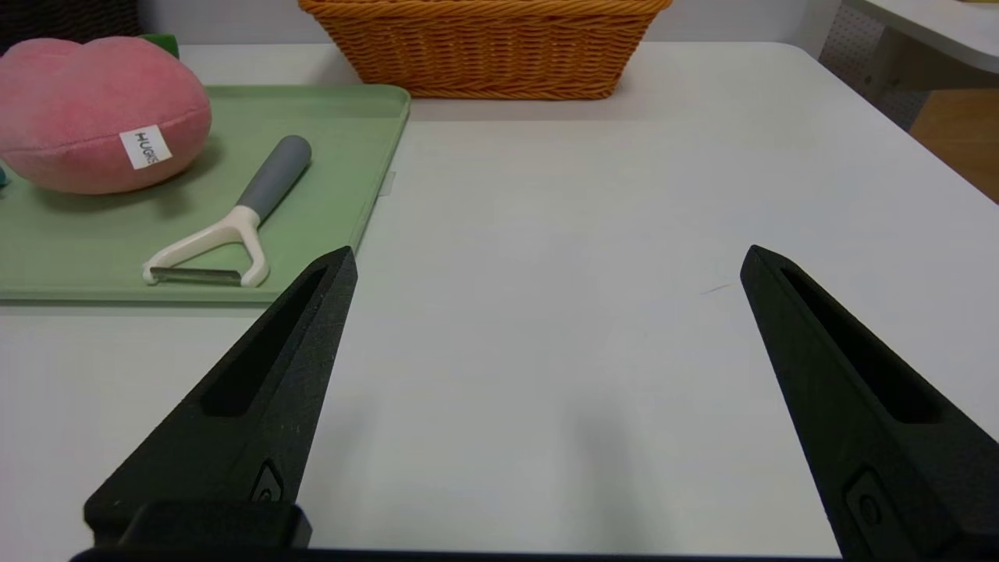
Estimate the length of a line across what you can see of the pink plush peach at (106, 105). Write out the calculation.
Physical size ≈ 9.6 cm
Edges: (106, 37), (106, 193)
Size in pixels = 193 − 37 = 156 px
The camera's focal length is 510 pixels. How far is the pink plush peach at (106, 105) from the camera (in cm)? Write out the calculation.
Depth = focal length × physical size / size in pixels = 510 × 9.6 / 156 = 31.4 cm
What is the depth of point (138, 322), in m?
0.255
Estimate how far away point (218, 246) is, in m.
0.297
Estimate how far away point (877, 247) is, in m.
0.294
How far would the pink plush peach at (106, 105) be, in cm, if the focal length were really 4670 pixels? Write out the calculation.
Depth = focal length × physical size / size in pixels = 4670 × 9.6 / 156 = 287.4 cm
